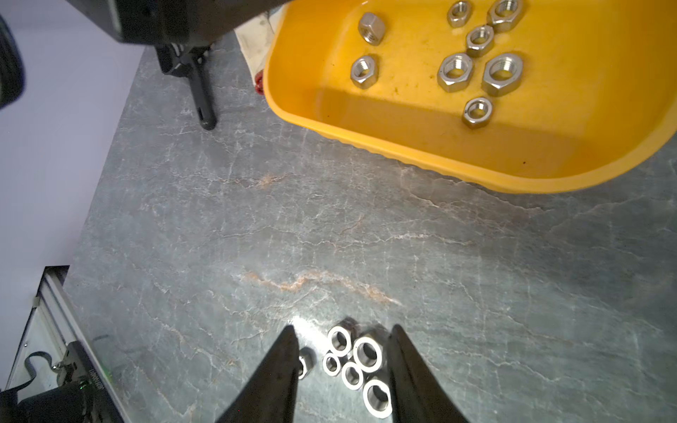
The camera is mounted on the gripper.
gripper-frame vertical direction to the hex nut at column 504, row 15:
up
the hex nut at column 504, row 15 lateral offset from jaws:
right: 12.5 centimetres
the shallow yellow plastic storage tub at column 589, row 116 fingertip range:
20.1 centimetres
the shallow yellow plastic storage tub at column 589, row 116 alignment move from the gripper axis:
right: 16.1 centimetres, up: 6.8 centimetres
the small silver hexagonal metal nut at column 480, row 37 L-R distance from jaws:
right: 11.0 centimetres
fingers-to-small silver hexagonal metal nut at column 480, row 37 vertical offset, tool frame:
up: 11.6 centimetres
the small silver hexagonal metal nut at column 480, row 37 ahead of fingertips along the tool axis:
16.2 centimetres
